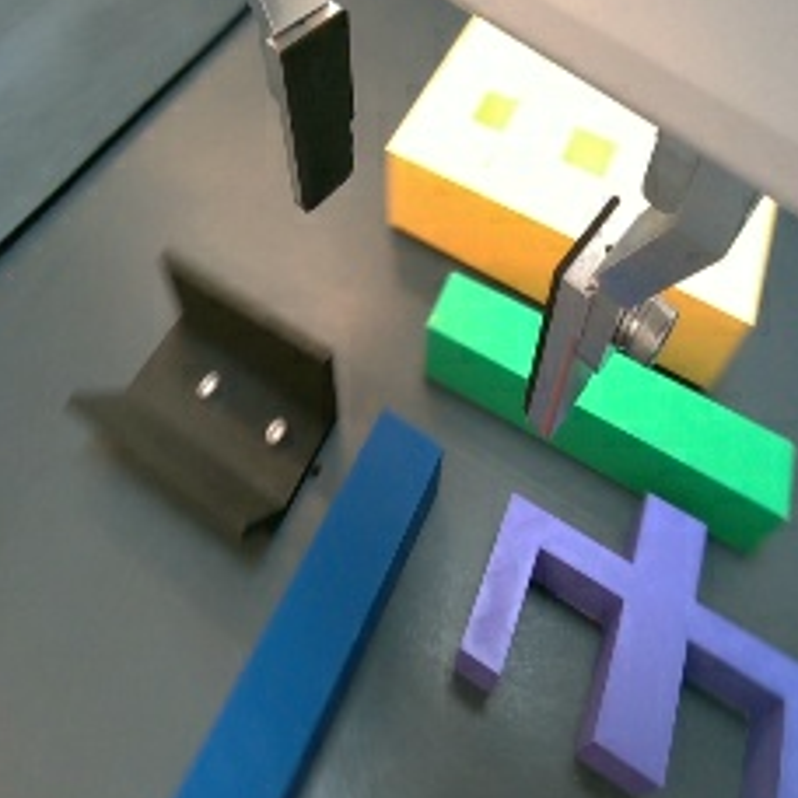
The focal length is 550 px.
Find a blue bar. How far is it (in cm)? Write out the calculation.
Pixel: (253, 764)
Endpoints: (272, 624), (352, 667)
Apparent size = √((352 - 272)² + (667 - 624)²) = 91 px
Real size ≈ 3.9 cm
Distance from the camera = focal length × real size / apparent size = 550 × 3.9 / 91 = 23.6 cm
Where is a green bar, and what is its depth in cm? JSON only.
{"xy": [631, 425], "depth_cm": 29.1}
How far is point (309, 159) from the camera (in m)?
0.174
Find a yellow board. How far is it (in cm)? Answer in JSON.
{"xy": [505, 155], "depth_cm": 35.7}
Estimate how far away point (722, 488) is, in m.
0.279
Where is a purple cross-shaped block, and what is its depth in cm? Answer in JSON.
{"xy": [659, 635], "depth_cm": 25.1}
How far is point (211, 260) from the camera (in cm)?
38.7
